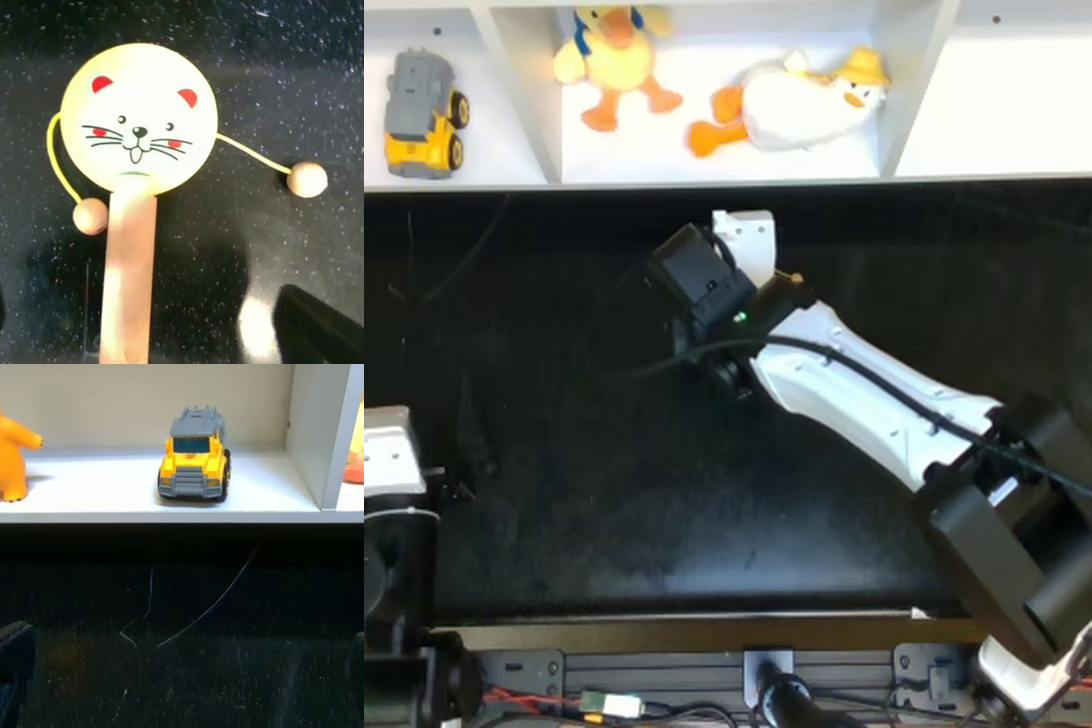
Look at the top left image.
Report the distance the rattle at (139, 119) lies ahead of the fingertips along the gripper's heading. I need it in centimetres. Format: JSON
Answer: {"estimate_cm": 2.3}
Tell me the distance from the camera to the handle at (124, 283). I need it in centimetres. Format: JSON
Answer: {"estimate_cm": 9.9}
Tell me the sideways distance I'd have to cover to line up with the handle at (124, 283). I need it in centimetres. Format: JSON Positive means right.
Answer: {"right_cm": -0.4}
